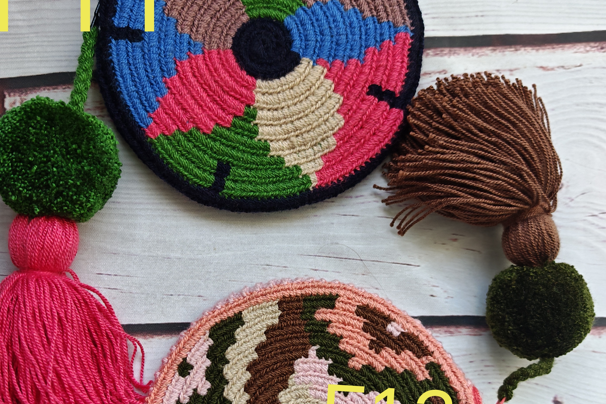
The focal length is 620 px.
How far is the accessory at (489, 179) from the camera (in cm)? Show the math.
Edge pixels: (423, 88), (510, 400)
Physical span ~ 11.4 cm
Span in pixels = sqrt((510 - 423)**2 + (400 - 88)**2) = 324 px
Depth = focal length * physical span / span in pixels = 620 * 11.4 / 324 = 21.8 cm
